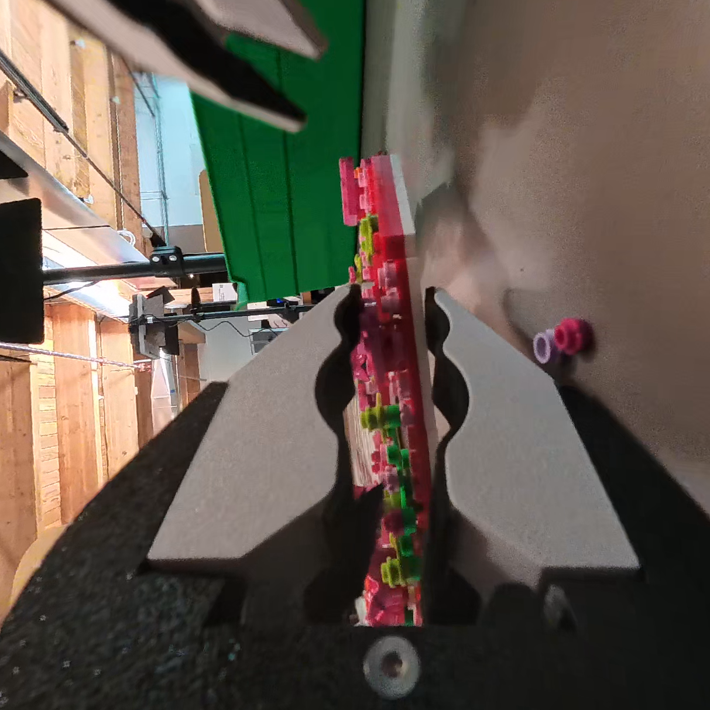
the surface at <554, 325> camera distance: 10 centimetres
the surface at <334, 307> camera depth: 12 centimetres
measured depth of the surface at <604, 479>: 7 centimetres
